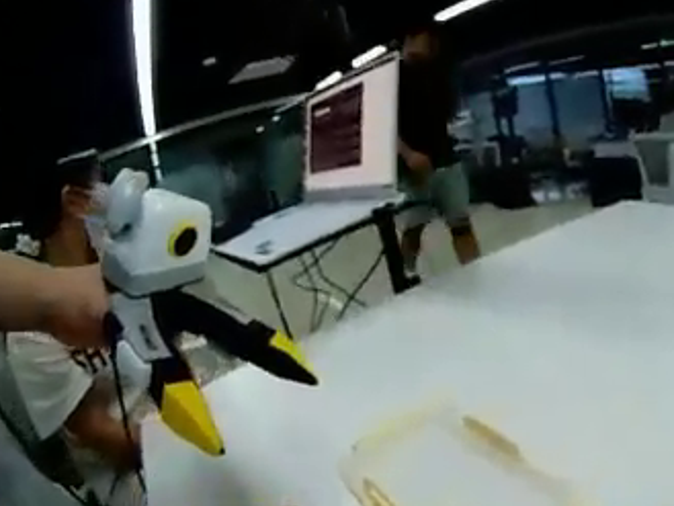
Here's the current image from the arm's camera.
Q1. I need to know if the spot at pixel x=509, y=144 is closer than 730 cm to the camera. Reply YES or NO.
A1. YES

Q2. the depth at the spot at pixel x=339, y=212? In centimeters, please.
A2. Around 74.3 cm.

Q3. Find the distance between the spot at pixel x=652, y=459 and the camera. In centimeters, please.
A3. It's roughly 22.0 cm from the lens.

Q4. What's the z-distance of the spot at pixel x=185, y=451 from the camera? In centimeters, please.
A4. 42.9 cm or so.

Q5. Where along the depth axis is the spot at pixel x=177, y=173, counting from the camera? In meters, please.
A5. Roughly 5.359 m.

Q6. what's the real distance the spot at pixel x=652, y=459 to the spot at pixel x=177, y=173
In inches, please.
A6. They're about 227.1 in apart.

